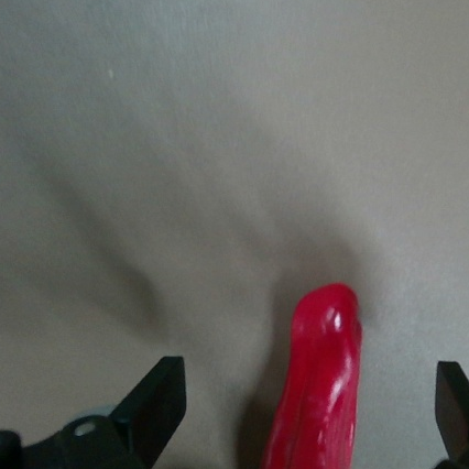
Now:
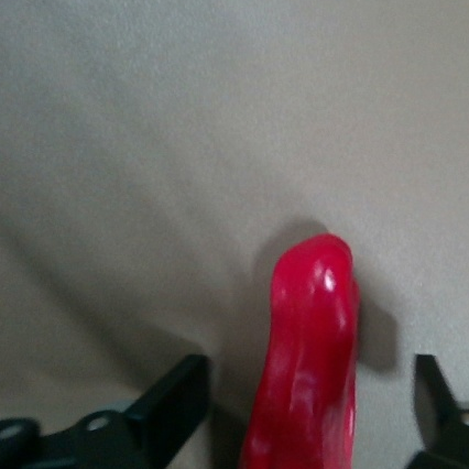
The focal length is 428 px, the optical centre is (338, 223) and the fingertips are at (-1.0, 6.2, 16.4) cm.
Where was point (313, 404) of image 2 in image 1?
[320, 421]
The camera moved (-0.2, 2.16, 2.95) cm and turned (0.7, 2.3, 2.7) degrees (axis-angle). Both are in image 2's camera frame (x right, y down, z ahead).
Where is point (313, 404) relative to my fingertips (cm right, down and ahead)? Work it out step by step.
Same point in image 1: (320, 421)
Lens distortion: small
With the camera's turn undone = (320, 421) rotated by (-0.7, -2.3, -2.7) degrees = (312, 429)
Parallax in y = 429 − 404 = 25 px
Pixels from centre = 429 − 223 = 206 px
Depth = (focal length × move down − pixels from centre × move ahead) ÷ parallax = (428 × 2.16 − 206 × 2.95) ÷ 25 = (924.48 − 607.7) ÷ 25 = 316.78 ÷ 25 = 12.7 cm
Right of the camera = (x − centre x) × depth ÷ focal length = (313 − 338) × 12.7 ÷ 428 = -0.7 cm
Down from the camera = (y − centre y) × depth ÷ focal length = (404 − 223) × 12.7 ÷ 428 = 5.4 cm
From the fingertips = (right, down, depth) − fingertips = (-0.7, 5.4, 12.7) − (-1.0, 6.2, 16.4) = (0.3, -0.8, -3.7) cm
Would closing now pinch that exact spot? maybe
